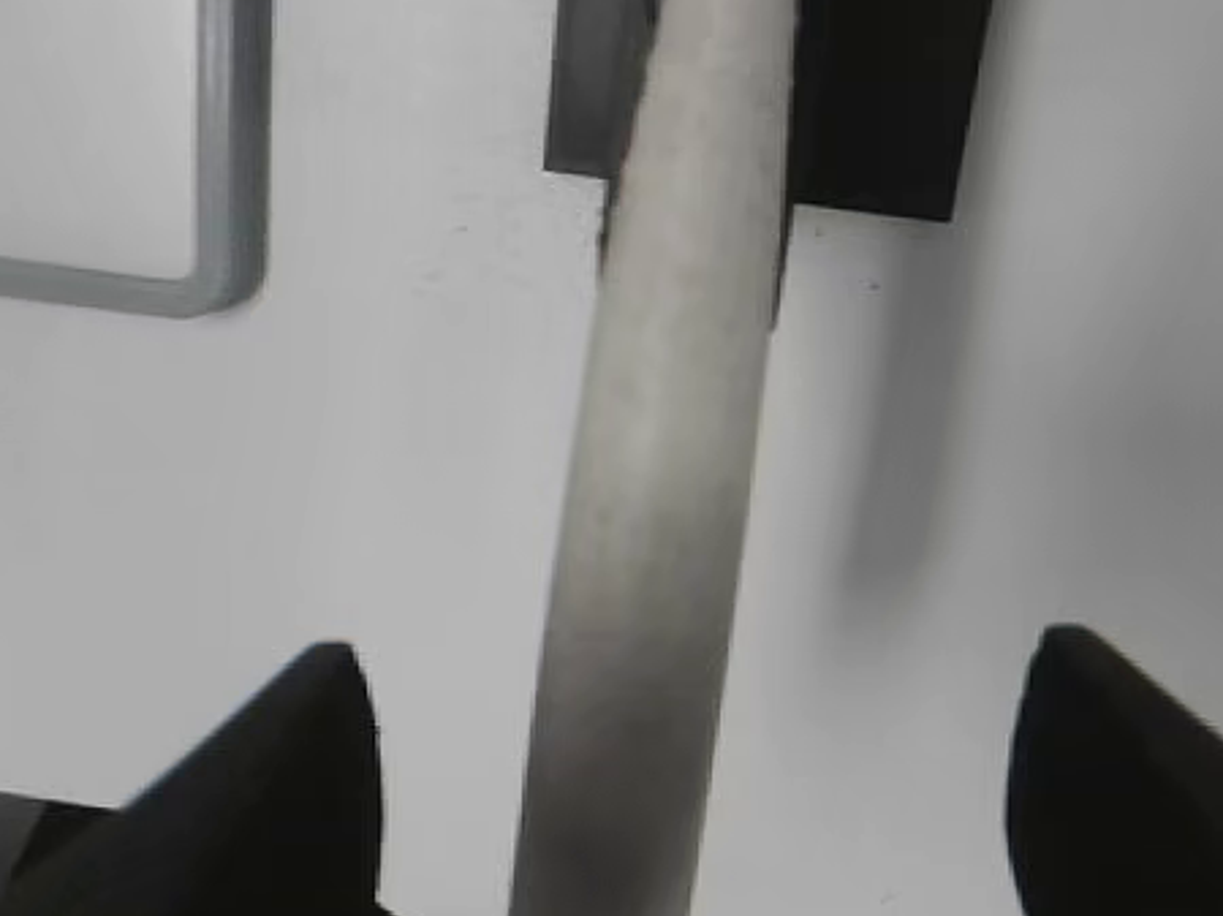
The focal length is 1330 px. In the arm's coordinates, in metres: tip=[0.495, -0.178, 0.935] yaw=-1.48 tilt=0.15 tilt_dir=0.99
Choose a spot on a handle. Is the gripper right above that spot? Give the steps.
Handle: at (653, 493)
Spot straight below the gripper: (707, 703)
Error right in the image: about -0.005 m
Error up in the image: about 0.021 m
Image right, in the arm's axes = (cos(yaw), sin(yaw)) = (cos(-1.48), sin(-1.48)) = (0.091, -0.996)
Image up, in the arm's axes = (-sin(yaw), cos(yaw)) = (0.996, 0.091)
Move = error right * image right + error up * image up = -0.005 * (0.091, -0.996) + 0.021 * (0.996, 0.091) = (0.020, 0.007) m
Goal = tip + move = (0.495, -0.178) + (0.020, 0.007) = (0.515, -0.171) m
Length of the move = sqrt(0.020^2 + 0.007^2) = 0.021 m
Lined up (within 0.02 m)? 0.021 >= 0.02, so no
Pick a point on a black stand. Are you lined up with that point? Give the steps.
Black stand: at (898, 28)
Spot straight below the gripper: (707, 703)
Error right in the image: about 0.021 m
Error up in the image: about 0.060 m
Image right, in the arm's axes = (cos(yaw), sin(yaw)) = (cos(-1.48), sin(-1.48)) = (0.091, -0.996)
Image up, in the arm's axes = (-sin(yaw), cos(yaw)) = (0.996, 0.091)
Move = error right * image right + error up * image up = 0.021 * (0.091, -0.996) + 0.060 * (0.996, 0.091) = (0.062, -0.015) m
Goal = tip + move = (0.495, -0.178) + (0.062, -0.015) = (0.557, -0.193) m
Length of the move = sqrt(0.062^2 + (-0.015)^2) = 0.064 m
Lined up (within 0.02 m)? 0.064 >= 0.02, so no
